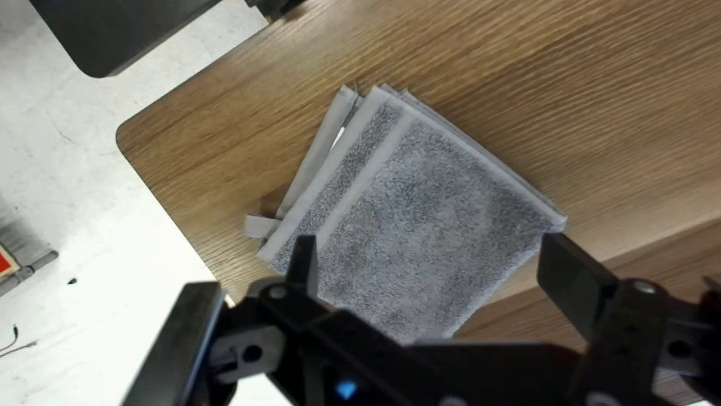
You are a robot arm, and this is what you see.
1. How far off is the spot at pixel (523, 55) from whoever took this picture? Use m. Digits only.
0.285
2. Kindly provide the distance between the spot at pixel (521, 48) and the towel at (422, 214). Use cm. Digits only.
13.3
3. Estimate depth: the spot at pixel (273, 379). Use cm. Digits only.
11.2
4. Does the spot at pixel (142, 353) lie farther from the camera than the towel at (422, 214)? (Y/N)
Y
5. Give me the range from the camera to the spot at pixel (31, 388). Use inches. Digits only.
56.8
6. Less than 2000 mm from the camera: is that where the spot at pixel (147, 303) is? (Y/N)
Y
